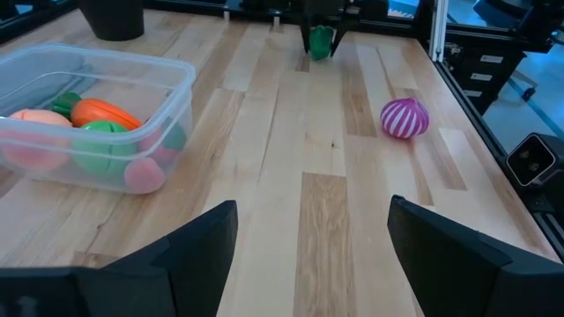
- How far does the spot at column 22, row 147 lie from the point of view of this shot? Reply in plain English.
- It's 22.0 cm away.
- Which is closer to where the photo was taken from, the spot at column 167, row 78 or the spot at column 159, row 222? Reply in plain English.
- It looks like the spot at column 159, row 222 is nearer.
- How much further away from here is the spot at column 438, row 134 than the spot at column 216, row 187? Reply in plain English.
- The spot at column 438, row 134 sits 9.5 cm further back.
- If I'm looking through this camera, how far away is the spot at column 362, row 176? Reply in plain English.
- 30.6 cm from the camera.
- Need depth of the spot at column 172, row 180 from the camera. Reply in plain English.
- 28.1 cm or so.
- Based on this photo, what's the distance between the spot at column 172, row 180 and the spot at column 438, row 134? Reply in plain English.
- That's roughly 33.1 cm.
